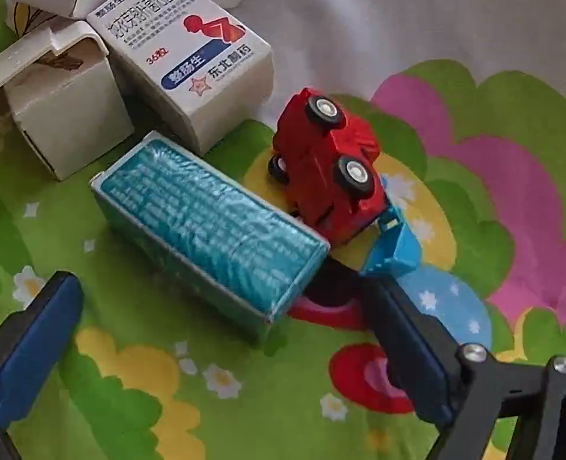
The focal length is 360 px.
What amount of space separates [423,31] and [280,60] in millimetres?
71

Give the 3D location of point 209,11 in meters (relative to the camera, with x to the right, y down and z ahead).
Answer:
(-0.025, -0.079, 0.112)

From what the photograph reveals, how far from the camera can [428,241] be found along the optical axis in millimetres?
137

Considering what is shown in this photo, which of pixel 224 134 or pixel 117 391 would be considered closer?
pixel 117 391

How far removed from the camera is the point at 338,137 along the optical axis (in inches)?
4.39

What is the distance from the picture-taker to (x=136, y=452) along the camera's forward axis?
9.0 centimetres

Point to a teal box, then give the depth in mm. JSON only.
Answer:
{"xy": [213, 235], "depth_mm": 97}

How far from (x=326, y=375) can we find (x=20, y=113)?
133 millimetres

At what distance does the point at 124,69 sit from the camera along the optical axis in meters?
0.113

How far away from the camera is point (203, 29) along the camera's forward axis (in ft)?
0.363

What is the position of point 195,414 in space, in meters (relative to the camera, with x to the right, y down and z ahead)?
(-0.024, 0.058, 0.099)

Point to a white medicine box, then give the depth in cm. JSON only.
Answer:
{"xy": [187, 53], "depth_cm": 10.8}

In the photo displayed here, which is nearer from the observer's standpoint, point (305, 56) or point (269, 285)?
point (269, 285)

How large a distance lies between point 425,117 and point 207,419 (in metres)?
0.146

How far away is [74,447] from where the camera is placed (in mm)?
85

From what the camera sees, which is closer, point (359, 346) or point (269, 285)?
point (269, 285)

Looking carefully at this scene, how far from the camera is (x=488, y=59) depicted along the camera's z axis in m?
0.135

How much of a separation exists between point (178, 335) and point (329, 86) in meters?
0.120

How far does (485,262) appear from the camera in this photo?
136 millimetres

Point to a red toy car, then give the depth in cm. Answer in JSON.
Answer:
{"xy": [327, 158], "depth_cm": 11.1}
